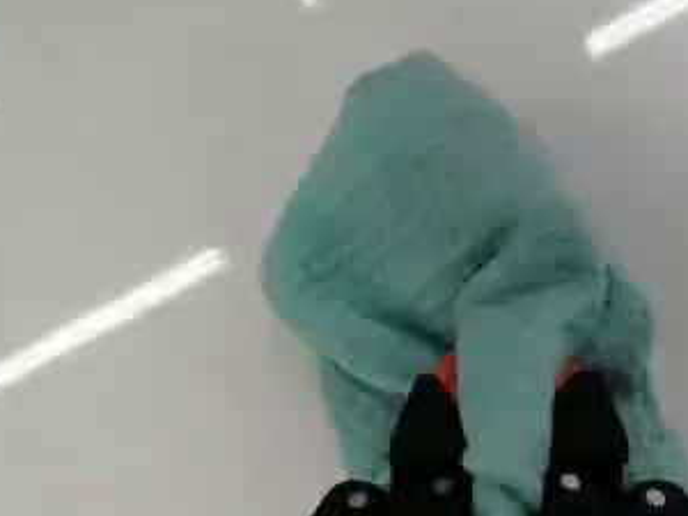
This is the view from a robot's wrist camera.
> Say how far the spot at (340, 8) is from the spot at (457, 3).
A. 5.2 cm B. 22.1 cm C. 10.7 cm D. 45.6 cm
A.
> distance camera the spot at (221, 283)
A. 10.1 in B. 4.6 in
A.
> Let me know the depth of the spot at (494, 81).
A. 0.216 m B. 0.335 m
A.
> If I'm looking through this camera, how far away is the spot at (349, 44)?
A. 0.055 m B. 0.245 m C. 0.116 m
B.
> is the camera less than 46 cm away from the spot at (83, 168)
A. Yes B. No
A.
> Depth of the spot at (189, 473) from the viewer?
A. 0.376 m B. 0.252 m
B.
